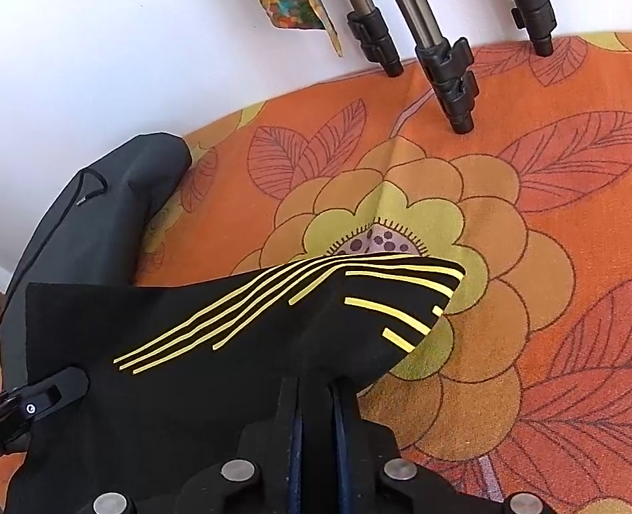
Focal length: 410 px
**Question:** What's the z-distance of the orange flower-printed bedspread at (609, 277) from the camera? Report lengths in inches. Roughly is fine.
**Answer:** 5 in

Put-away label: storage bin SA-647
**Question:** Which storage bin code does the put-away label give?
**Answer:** Bin SA-647

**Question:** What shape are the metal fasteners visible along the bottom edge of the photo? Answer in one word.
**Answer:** Round

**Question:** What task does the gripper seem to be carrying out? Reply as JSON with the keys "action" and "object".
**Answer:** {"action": "gripping or handling", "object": "black fabric with yellow stripes"}

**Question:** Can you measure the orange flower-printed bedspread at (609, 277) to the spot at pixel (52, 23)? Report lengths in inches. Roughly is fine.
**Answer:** 19 in

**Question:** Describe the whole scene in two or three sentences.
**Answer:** A gripper holds a piece of black fabric with yellow stripes above an orange cloth printed with a large flower and leaves. A dark grey bag-like item with a cord lies to the left, and the legs of what looks like a tripod stand at the top. The background behind them is a plain white surface.

